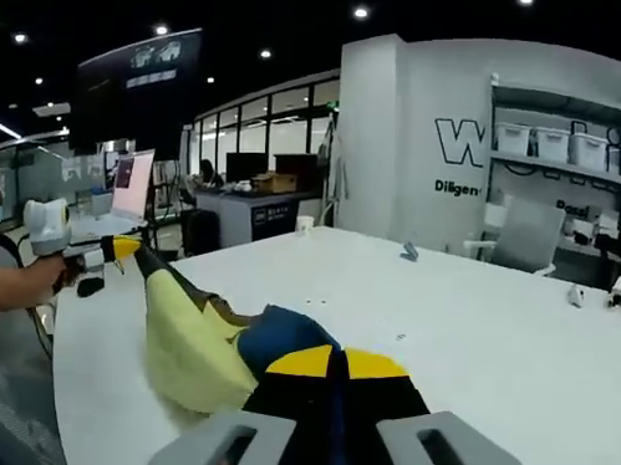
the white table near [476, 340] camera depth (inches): 17
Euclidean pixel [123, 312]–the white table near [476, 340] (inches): 30
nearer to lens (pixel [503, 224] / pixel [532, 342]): pixel [532, 342]
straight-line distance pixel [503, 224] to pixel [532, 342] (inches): 58
